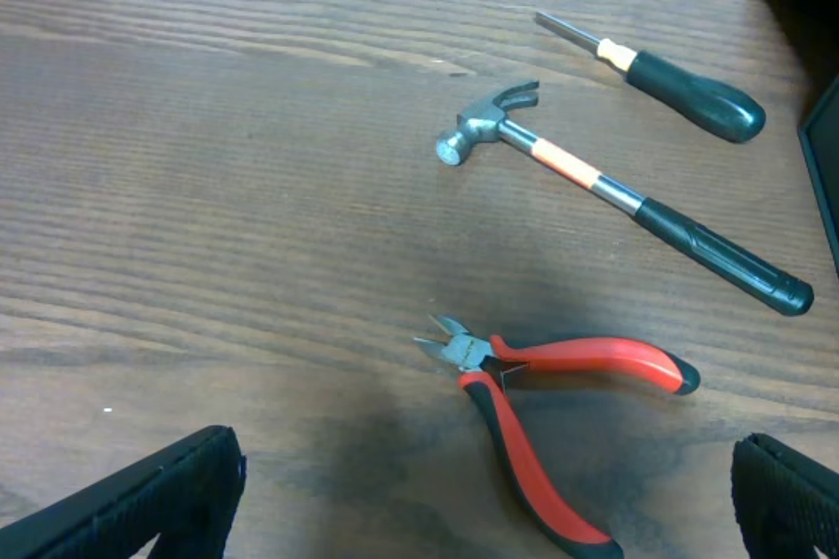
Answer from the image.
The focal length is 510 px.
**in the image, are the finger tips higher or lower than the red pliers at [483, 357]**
In the image, the finger tips appear lower than the red pliers at [483, 357].

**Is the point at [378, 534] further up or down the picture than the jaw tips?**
In the picture, the point at [378, 534] appears further down.

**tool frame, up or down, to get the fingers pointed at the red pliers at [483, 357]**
Move the gripper down.

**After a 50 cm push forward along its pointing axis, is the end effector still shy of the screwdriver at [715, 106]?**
No.

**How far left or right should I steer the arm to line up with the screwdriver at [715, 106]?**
About 11.5 cm right, I think.

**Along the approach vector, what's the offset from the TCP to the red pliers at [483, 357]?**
Looks like 9.0 cm.

